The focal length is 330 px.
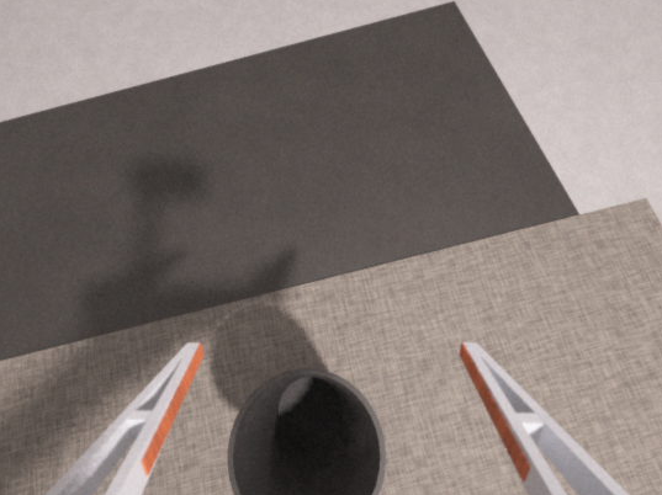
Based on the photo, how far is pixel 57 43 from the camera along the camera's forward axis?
1.409 m

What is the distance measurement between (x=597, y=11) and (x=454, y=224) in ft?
6.425

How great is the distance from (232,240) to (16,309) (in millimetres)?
204

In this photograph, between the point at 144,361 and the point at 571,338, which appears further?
the point at 571,338

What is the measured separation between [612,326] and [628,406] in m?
0.064

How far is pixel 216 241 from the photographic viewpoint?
31.4 cm

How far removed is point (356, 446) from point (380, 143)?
27.4 centimetres

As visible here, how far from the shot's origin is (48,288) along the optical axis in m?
0.296

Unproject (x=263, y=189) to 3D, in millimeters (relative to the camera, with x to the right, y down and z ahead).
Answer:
(-70, -59, 330)

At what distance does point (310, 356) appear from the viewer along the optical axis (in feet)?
0.949

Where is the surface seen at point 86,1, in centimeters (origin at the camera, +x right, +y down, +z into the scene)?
(-115.1, -115.6, 147.6)

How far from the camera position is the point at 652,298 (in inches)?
12.45

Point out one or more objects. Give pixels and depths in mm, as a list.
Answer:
- cup (306, 456): 253 mm

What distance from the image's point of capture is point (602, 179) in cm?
134.1

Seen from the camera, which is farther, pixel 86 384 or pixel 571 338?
pixel 571 338

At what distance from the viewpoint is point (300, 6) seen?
1513 millimetres

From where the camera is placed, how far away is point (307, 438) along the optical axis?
0.269 meters
